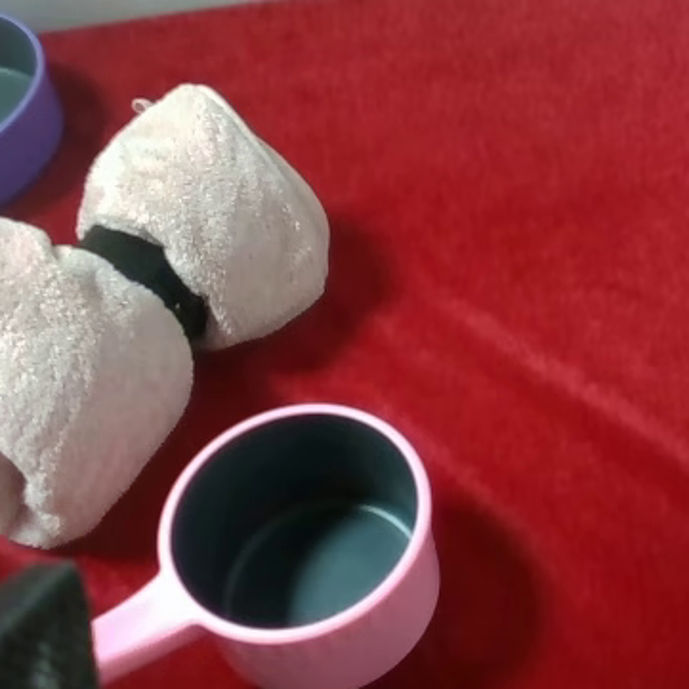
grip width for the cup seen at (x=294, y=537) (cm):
9
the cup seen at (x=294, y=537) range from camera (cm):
42
